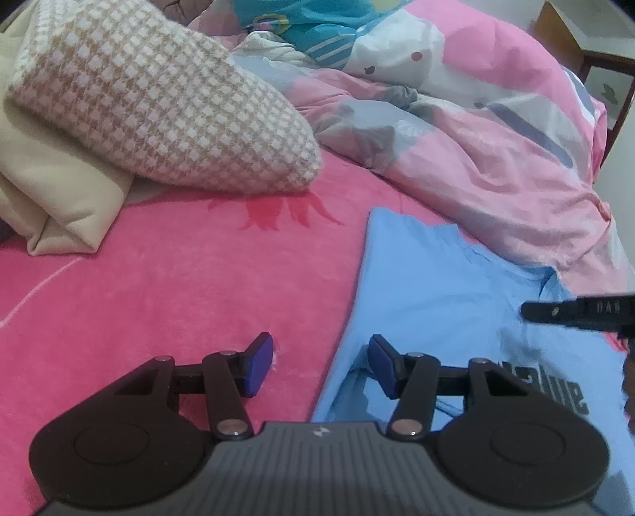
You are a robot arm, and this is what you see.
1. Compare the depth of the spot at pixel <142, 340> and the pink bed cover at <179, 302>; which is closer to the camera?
spot at pixel <142, 340>
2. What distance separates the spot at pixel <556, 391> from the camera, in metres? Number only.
0.207
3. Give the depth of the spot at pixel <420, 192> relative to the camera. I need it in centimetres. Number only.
38.6
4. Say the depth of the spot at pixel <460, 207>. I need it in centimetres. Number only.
36.5
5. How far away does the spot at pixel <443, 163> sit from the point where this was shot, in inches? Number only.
15.3
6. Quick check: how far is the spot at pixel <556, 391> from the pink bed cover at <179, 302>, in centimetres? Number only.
33.8
